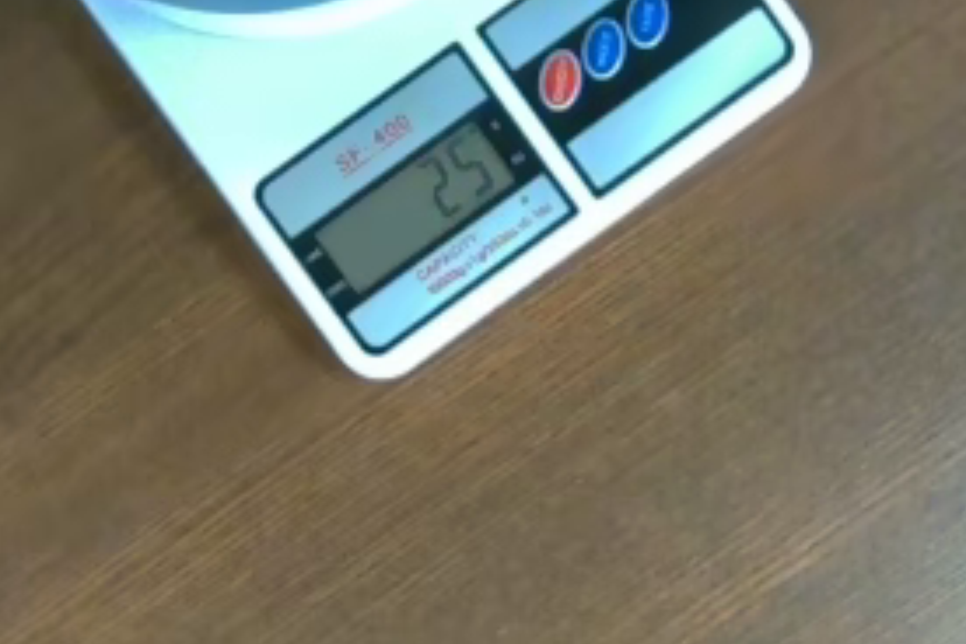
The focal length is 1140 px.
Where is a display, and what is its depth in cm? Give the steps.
Position in the image: (439, 190)
Edge pixels: (336, 267), (495, 148)
Span in the image = sqrt((495 - 336)^2 + (267 - 148)^2) = 199 px
Physical span ≈ 5.3 cm
Distance from the camera = focal length * physical span / span in the image = 1140 * 5.3 / 199 = 30.4 cm
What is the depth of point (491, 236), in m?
0.30
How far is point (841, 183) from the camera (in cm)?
31.6
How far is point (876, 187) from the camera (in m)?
0.32
